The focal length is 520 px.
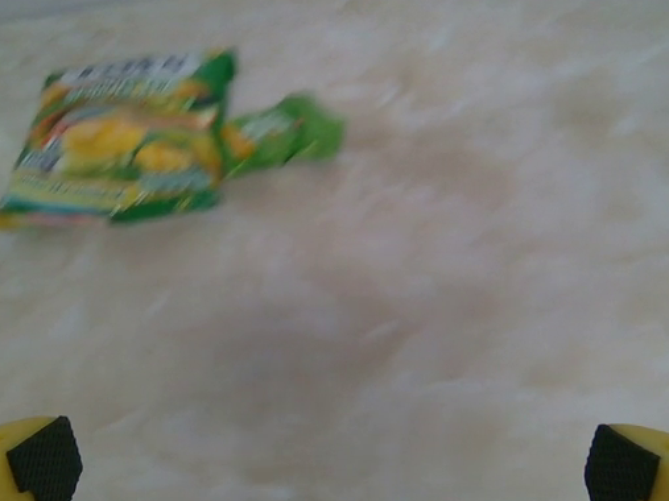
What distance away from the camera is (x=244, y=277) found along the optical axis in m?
0.276

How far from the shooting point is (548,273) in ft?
0.847

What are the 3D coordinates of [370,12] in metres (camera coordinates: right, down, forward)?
(0.027, -0.183, 0.400)

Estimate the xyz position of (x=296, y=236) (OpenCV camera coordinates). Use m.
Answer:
(-0.021, -0.008, 0.288)

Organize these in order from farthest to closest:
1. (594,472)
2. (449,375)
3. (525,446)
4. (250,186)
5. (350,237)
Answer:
(250,186), (350,237), (449,375), (525,446), (594,472)

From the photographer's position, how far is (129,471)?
8.87 inches

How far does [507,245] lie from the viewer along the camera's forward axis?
27.0cm

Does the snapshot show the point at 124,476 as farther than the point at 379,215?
No

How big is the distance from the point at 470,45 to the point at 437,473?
28.6 centimetres

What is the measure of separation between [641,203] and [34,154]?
348mm

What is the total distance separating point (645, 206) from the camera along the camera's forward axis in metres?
0.274

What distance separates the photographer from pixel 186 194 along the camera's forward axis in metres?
0.293

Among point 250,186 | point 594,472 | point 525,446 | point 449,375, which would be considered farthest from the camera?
point 250,186

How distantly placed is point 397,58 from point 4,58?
32.4 cm

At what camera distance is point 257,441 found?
22.7 centimetres

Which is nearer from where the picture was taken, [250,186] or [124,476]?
[124,476]

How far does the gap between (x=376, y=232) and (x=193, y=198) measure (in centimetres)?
10.5

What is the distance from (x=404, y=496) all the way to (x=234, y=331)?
0.363ft

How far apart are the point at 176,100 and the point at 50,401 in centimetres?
19.4

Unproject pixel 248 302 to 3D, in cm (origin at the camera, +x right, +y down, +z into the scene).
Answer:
(-4.4, 2.7, 26.7)

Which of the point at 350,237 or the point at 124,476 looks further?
the point at 350,237

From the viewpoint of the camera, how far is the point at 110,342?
26.3cm

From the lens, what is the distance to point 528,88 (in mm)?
333
